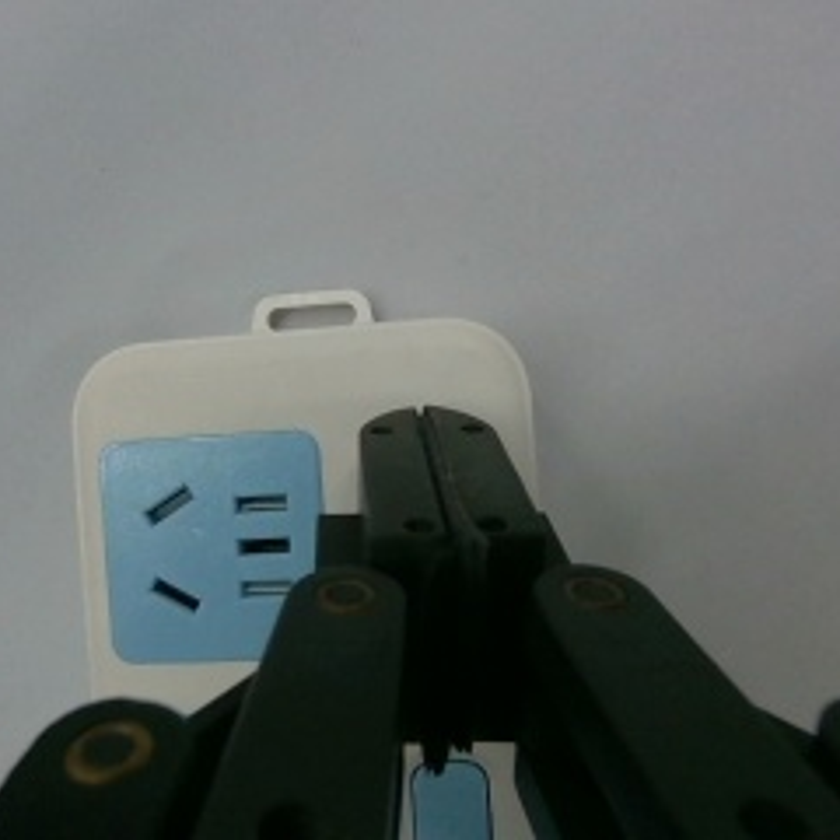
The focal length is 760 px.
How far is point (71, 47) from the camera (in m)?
0.148
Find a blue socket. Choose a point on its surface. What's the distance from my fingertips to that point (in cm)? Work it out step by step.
Where the fingertips would meet: pixel (425, 470), depth: about 11.4 cm
Blue socket: pixel (211, 544), depth: about 11.5 cm
Ahead = object depth - fingertip depth = 11.5 - 11.4 = 0.1 cm
Right of the fingertips: about -3.2 cm
Down from the fingertips: about 1.1 cm
Straight-line distance = sqrt(ahead^2 + right^2 + down^2) = sqrt(0.1^2 + (-3.2)^2 + 1.1^2) = 3.4 cm
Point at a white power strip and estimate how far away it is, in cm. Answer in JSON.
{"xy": [302, 498], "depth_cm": 11.3}
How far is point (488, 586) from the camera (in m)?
0.075
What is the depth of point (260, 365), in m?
0.114
